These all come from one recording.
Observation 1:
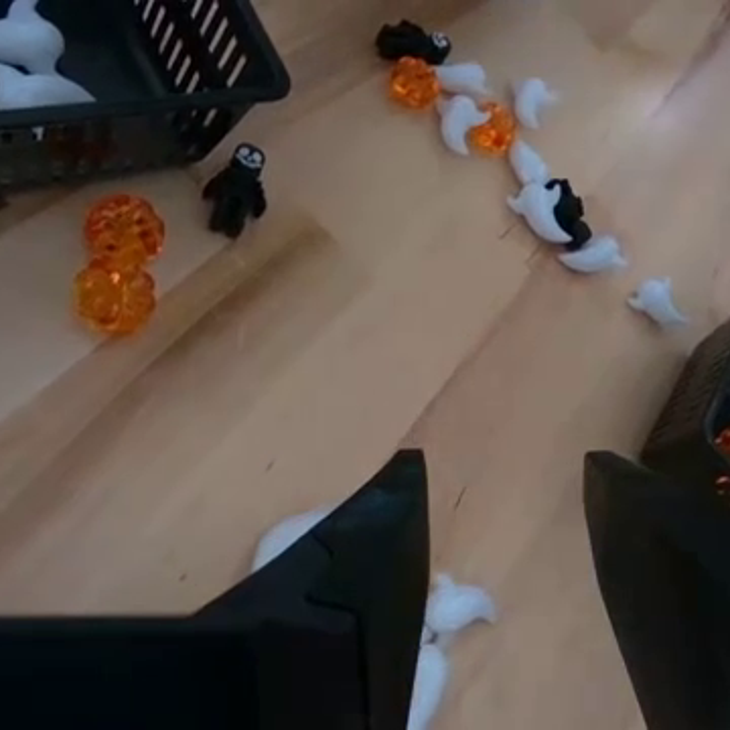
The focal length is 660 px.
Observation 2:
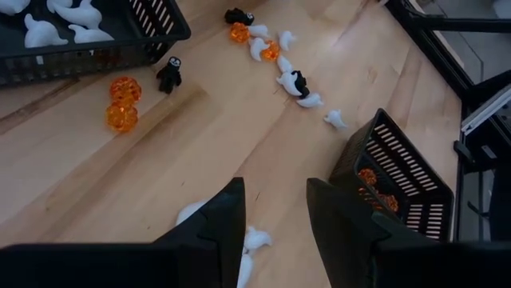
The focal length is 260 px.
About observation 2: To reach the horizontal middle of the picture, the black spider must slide right.
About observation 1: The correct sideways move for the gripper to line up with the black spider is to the left.
